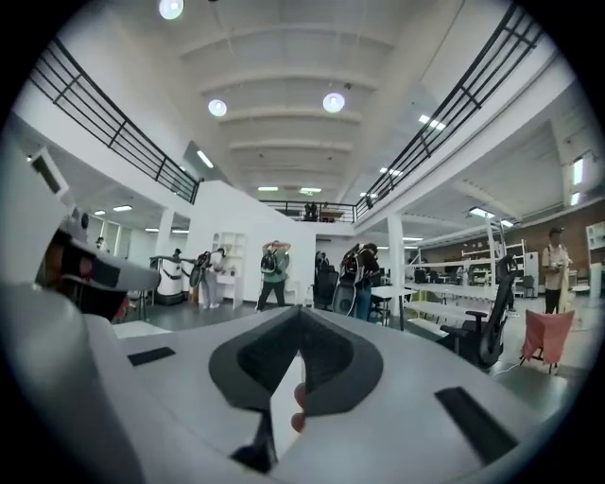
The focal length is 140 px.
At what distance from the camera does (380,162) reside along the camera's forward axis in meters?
5.605

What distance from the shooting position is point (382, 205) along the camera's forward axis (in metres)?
3.289

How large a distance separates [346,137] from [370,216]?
3656mm

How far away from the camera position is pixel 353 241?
19.151 feet

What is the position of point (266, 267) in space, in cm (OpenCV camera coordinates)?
(-72.5, 57.6, 278.4)

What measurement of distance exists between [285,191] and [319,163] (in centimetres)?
332.9

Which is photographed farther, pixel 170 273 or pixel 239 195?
pixel 239 195

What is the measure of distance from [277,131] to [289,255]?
4940mm

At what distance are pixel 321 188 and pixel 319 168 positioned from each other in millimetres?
1691

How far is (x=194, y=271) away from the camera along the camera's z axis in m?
2.570

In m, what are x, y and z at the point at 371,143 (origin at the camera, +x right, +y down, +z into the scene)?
(2.355, -3.251, 4.008)

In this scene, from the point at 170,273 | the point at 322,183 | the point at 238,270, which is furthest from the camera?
the point at 322,183

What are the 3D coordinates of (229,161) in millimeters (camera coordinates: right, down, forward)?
(-3455, -3706, 5841)

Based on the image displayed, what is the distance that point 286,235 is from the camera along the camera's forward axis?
384.7cm

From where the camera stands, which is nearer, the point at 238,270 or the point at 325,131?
the point at 238,270

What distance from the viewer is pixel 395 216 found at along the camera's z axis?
302.2cm

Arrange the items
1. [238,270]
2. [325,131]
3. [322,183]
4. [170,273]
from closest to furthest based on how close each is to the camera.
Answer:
[170,273]
[238,270]
[325,131]
[322,183]

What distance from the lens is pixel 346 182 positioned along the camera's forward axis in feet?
21.405

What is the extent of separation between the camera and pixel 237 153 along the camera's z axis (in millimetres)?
5870

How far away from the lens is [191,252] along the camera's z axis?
11.646ft

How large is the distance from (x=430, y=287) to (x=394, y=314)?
998 millimetres

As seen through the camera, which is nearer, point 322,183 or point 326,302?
point 326,302

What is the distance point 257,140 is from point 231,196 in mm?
3229
